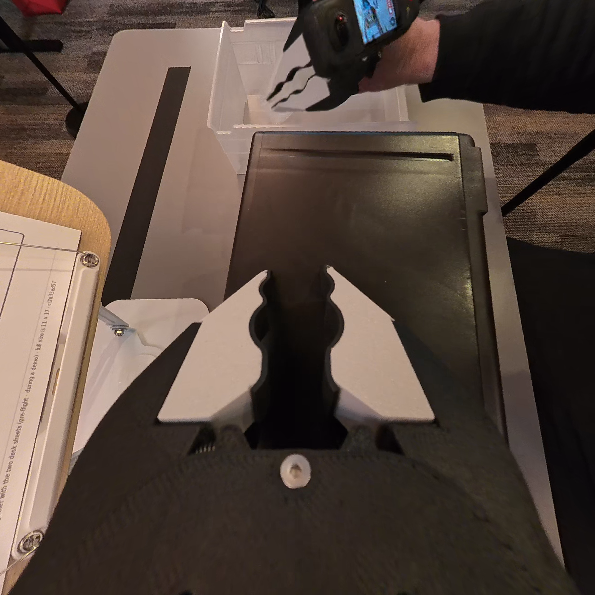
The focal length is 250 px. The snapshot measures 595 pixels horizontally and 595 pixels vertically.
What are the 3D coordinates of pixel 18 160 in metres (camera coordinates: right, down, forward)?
(-1.511, -0.742, 1.350)

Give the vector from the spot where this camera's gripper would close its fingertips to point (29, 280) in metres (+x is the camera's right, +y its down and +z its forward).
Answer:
(-0.204, 0.002, 0.039)

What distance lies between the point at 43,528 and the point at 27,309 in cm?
14.6

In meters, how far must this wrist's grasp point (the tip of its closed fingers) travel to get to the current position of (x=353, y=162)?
0.091

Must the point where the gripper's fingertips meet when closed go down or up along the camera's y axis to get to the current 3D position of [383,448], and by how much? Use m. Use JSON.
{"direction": "down", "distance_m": 0.054}

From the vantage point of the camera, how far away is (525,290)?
0.374m

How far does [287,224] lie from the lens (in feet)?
0.539

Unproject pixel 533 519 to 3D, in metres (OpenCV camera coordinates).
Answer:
(0.044, 0.041, 0.046)

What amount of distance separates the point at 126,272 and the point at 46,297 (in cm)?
22.0

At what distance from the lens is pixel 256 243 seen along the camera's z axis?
16.2 centimetres

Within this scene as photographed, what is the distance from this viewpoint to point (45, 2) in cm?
161.6

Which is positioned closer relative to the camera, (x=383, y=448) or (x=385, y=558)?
(x=385, y=558)

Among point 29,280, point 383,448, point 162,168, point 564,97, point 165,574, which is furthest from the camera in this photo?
point 162,168

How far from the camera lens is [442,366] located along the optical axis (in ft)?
0.248

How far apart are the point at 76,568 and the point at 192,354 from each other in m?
0.047

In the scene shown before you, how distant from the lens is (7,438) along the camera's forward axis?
0.166m

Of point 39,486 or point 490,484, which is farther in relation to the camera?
point 39,486

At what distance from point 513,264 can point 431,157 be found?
1.133 ft

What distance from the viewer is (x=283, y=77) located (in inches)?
12.39

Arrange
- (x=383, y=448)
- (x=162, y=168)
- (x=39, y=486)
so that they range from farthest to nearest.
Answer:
(x=162, y=168)
(x=39, y=486)
(x=383, y=448)

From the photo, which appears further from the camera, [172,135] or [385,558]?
[172,135]

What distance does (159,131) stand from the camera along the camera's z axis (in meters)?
0.471

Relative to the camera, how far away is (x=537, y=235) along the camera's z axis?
3.607 ft

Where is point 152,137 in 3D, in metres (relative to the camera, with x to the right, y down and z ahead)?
(-0.273, -0.300, 0.468)

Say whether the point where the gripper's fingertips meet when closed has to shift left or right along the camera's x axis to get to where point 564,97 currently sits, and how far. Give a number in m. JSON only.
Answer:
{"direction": "right", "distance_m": 0.308}

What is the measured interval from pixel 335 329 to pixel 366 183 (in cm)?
11.8

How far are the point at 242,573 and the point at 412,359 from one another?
0.064 m
